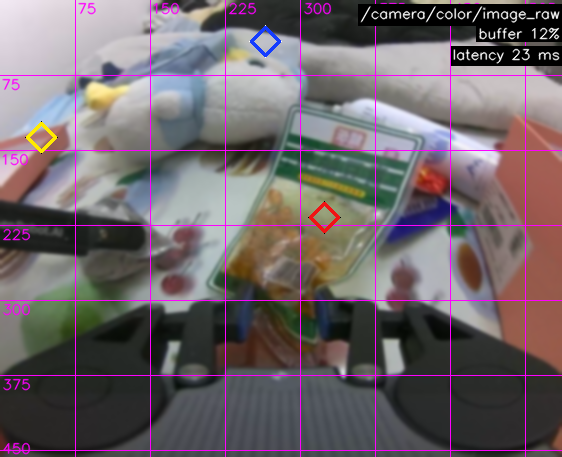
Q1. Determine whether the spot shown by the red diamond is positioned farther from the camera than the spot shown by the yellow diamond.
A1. no

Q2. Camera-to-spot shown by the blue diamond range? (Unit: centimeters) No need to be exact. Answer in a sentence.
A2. Relative to the camera, the spot shown by the blue diamond sits at a depth of 30 centimeters.

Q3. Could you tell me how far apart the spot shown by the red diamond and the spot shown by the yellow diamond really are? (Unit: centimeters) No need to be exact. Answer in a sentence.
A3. The real-world distance between the spot shown by the red diamond and the spot shown by the yellow diamond is approximately 48 centimeters.

